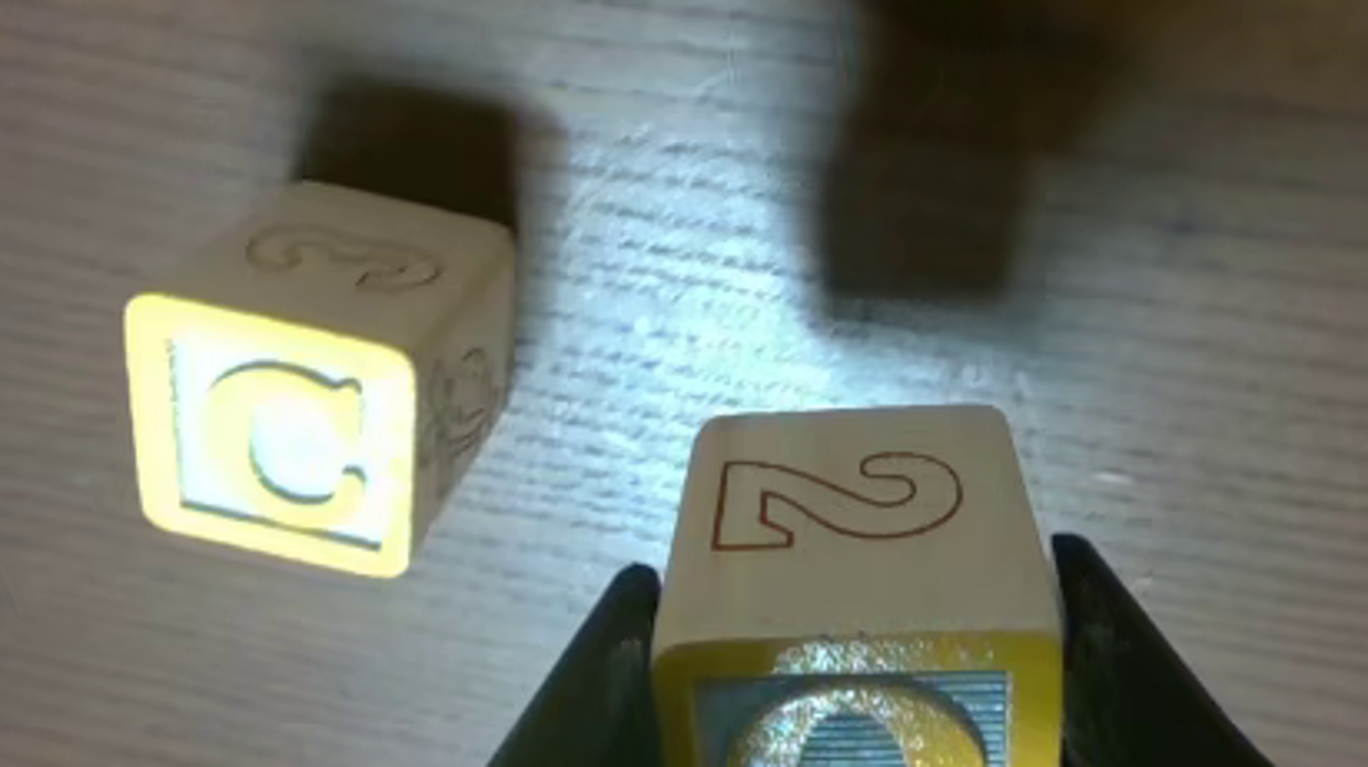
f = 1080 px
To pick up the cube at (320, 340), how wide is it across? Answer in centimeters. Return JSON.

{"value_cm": 3.9}

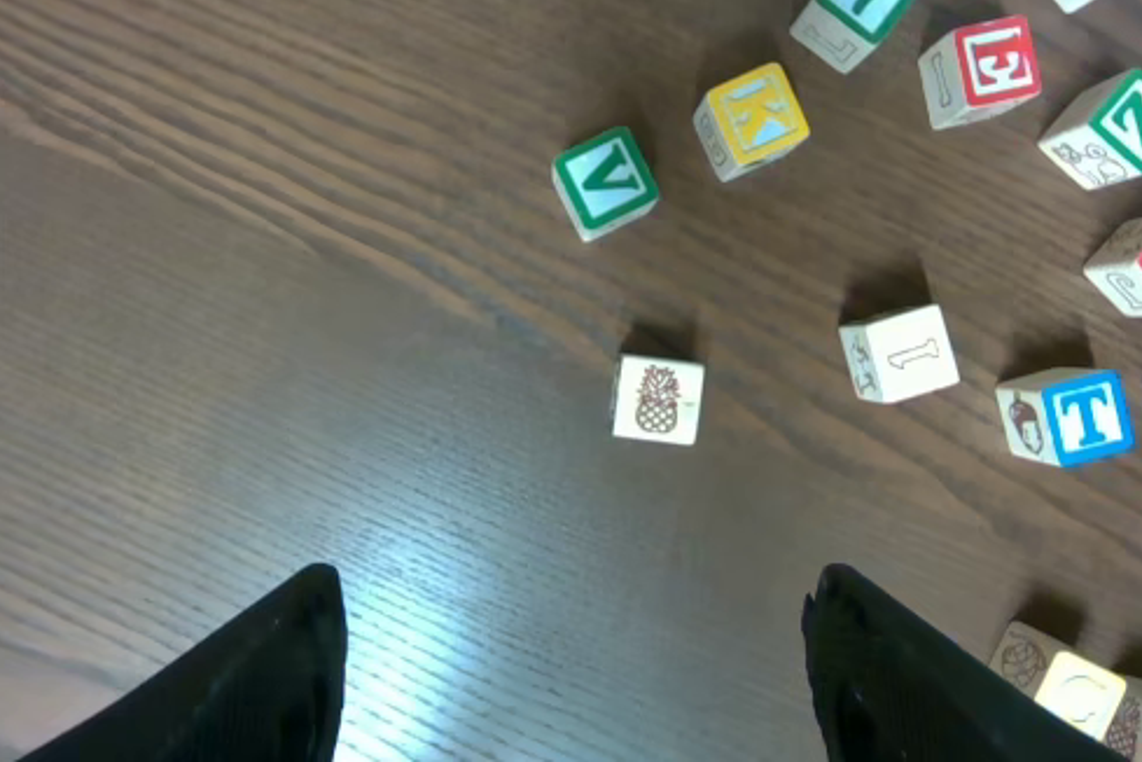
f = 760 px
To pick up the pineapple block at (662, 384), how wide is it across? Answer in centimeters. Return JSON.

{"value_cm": 3.1}

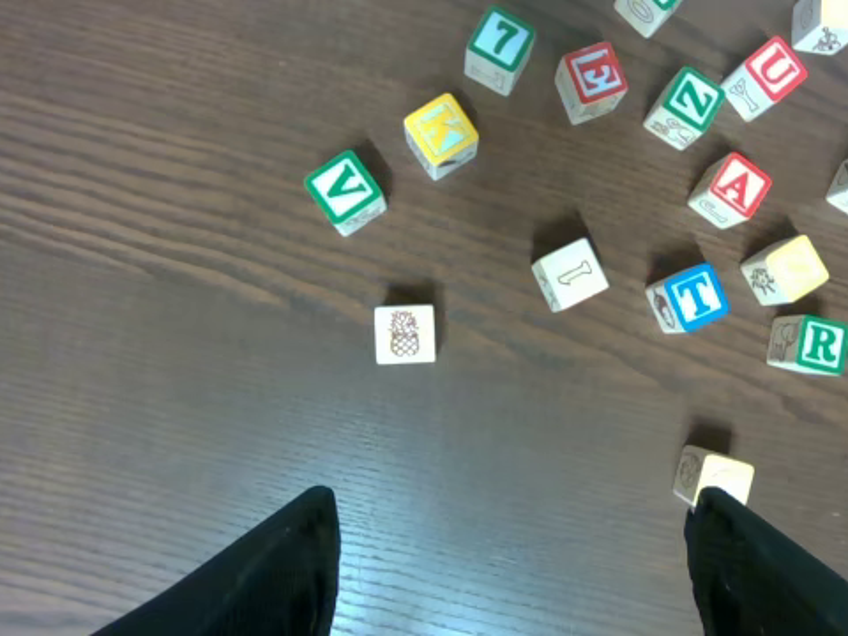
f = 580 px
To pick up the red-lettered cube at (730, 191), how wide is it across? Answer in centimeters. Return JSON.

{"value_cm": 3.5}

